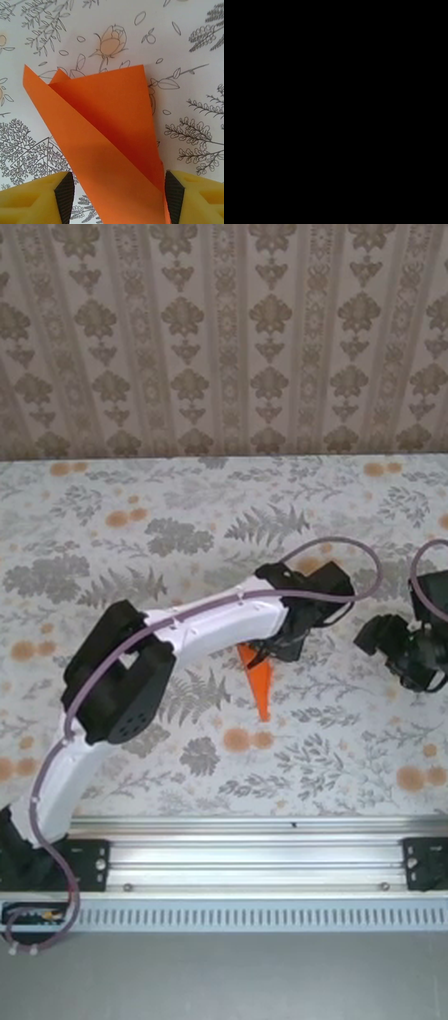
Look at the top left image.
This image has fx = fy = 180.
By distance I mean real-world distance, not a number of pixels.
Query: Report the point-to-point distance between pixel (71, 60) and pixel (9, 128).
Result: 3.1 inches
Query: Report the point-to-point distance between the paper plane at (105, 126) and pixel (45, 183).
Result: 1.9 inches
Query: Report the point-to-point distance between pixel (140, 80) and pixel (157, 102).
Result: 0.7 inches
